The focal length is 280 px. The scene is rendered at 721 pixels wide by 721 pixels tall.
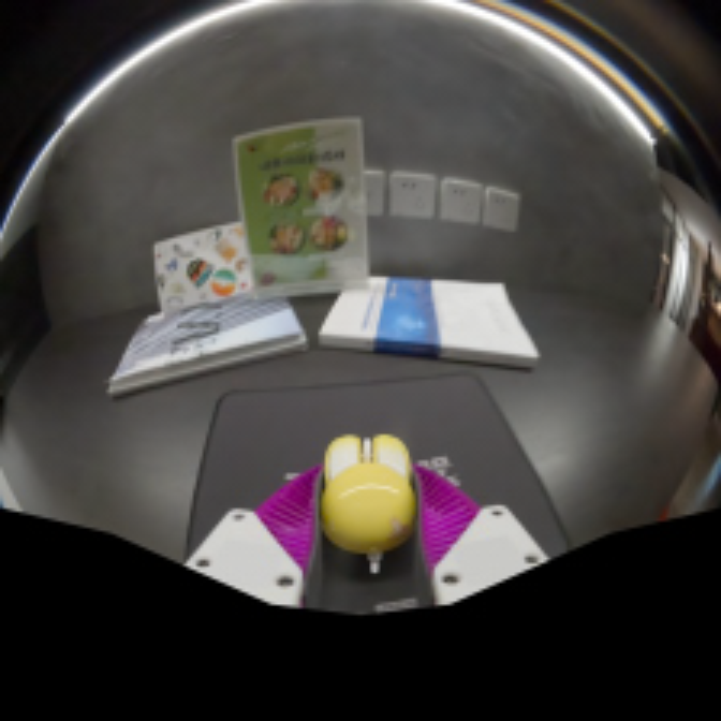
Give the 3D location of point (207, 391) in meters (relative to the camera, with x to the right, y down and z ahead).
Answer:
(-0.184, 0.038, 0.301)

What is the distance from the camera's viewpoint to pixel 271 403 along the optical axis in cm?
28.3

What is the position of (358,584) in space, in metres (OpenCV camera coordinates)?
(-0.001, 0.148, 0.141)

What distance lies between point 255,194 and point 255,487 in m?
0.433

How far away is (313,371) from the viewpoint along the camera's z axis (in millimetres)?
336

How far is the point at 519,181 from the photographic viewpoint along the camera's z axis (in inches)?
17.86

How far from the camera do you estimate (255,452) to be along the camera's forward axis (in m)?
0.231

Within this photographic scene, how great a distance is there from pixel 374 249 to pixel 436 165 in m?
0.222

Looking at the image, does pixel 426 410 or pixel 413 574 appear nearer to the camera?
pixel 413 574

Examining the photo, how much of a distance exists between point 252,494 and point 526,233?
0.710m

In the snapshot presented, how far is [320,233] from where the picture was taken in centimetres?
44.1

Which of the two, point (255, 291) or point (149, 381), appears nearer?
point (149, 381)

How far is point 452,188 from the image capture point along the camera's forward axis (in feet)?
1.536

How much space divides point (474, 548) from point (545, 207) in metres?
0.720

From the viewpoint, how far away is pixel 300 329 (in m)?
0.386

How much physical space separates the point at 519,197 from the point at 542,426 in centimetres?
51.3

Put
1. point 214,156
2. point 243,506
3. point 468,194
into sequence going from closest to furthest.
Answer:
point 243,506 < point 214,156 < point 468,194

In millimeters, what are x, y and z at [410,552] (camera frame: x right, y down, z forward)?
(35, 135, 161)

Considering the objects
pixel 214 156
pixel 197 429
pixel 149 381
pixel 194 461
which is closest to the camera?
pixel 194 461

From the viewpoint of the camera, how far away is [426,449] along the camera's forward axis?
24.0 centimetres

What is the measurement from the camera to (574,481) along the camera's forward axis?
0.642 feet

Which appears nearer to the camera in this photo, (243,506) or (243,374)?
(243,506)

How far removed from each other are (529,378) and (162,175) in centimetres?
76.9
